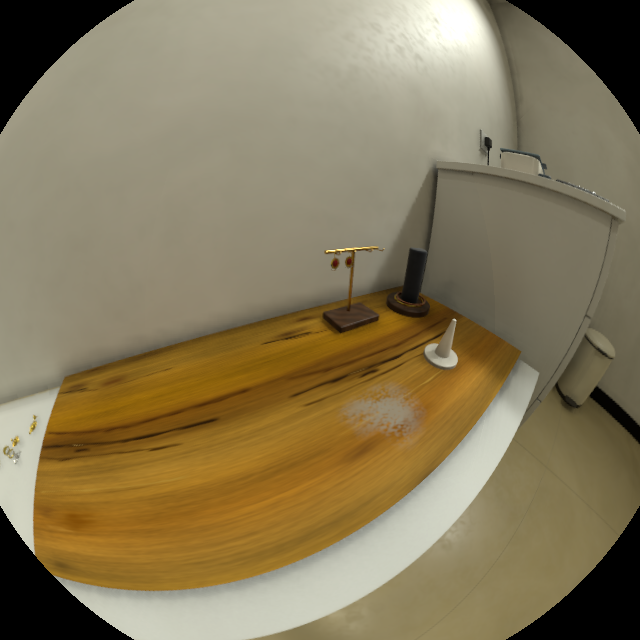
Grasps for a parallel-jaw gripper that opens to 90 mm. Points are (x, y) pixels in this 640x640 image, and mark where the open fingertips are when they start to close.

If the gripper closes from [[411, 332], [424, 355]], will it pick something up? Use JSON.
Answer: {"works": false, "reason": "misses"}

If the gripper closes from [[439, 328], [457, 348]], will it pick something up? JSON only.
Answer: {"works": true}

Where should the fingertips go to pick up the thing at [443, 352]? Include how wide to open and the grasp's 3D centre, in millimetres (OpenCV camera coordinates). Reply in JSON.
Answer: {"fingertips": [[436, 334], [457, 342]], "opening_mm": 35, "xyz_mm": [190, 27, 295]}

